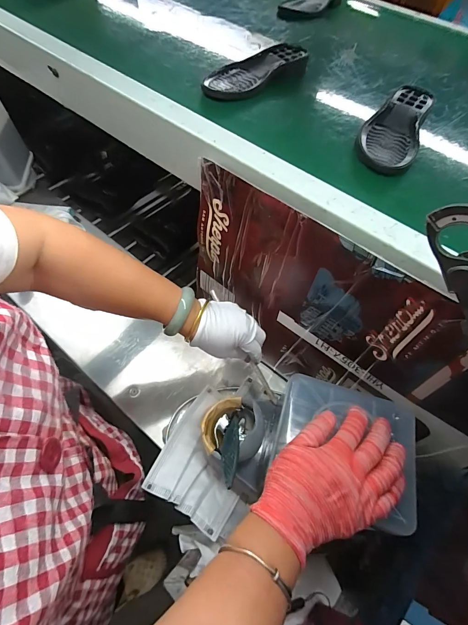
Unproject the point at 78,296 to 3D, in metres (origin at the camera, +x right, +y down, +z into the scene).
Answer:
(-0.184, -0.020, 0.367)

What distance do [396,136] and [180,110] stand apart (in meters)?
0.298

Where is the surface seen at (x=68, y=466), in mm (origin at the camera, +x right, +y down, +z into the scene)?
(-149, 138, 283)

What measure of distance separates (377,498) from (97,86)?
2.026 feet

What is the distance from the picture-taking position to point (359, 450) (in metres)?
0.309

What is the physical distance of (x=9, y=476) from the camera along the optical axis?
209 millimetres

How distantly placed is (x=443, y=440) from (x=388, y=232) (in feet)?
0.905

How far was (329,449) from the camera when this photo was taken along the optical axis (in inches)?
11.99

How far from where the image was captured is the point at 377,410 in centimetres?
36.2

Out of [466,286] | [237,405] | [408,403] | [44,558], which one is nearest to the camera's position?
[44,558]

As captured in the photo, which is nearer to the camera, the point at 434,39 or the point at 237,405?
the point at 237,405

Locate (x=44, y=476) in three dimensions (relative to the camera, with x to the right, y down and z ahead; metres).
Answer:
(-0.141, 0.121, 0.234)

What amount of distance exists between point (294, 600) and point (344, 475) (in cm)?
23.9

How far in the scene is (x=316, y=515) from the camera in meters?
0.280

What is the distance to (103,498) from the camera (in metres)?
0.328

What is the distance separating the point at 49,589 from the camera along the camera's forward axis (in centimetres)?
19.5

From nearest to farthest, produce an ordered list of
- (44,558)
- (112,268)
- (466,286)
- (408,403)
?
(44,558) → (466,286) → (112,268) → (408,403)

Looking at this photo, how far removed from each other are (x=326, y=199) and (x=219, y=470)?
1.298 ft

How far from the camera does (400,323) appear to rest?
12.95 inches

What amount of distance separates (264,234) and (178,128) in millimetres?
176

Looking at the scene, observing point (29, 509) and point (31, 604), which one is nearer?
point (31, 604)

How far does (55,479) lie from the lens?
0.243 meters

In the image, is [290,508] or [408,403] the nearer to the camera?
[290,508]
